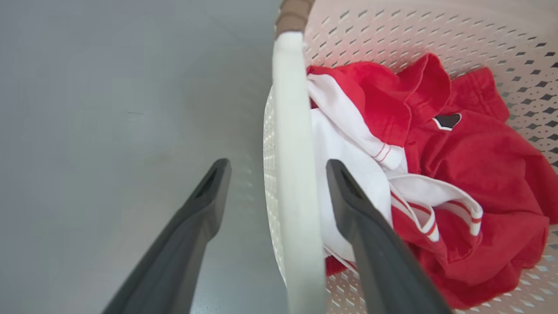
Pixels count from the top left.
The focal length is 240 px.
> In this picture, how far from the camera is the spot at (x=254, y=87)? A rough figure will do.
23 centimeters
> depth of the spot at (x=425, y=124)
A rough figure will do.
20 centimeters
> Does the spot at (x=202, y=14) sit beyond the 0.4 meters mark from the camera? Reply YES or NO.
NO
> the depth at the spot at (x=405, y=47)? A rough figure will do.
18 centimeters
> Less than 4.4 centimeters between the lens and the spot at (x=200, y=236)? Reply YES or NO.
NO
